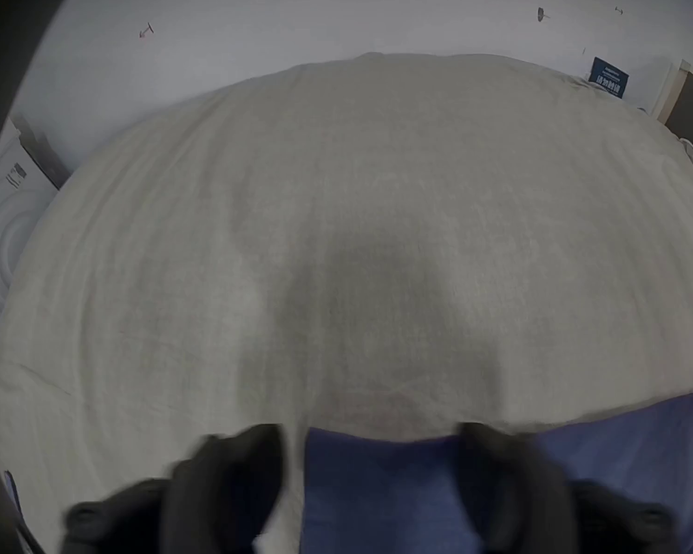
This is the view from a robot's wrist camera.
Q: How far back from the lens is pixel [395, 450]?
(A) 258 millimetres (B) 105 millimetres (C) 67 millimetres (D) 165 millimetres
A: (B) 105 millimetres
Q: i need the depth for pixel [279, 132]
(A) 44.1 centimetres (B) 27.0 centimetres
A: (B) 27.0 centimetres
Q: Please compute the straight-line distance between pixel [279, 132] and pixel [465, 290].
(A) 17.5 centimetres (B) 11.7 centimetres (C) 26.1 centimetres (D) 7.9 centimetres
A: (C) 26.1 centimetres
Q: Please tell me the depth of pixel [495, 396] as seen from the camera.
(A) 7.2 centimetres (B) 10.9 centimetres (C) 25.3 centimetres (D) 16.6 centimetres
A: (B) 10.9 centimetres
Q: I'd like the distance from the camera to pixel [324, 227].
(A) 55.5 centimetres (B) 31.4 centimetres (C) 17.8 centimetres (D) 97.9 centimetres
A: (C) 17.8 centimetres
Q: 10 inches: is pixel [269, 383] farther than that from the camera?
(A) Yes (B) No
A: (B) No
